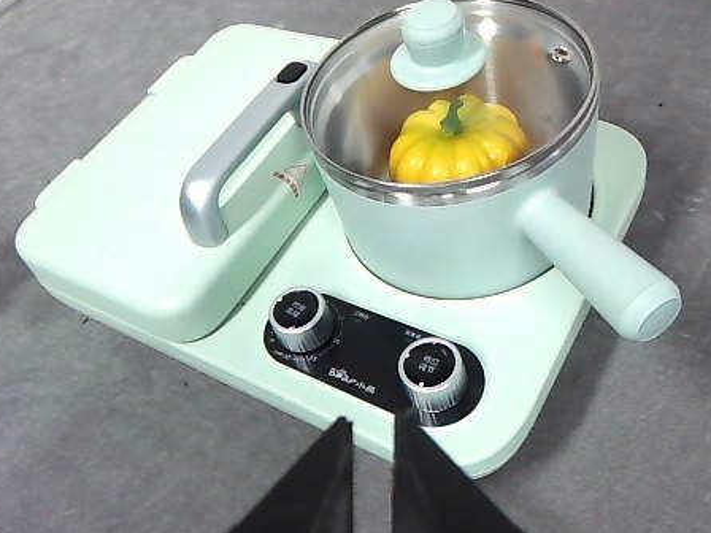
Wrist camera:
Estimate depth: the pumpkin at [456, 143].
around 0.390 meters
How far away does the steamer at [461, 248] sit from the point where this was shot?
around 0.364 meters
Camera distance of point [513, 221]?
around 0.353 meters
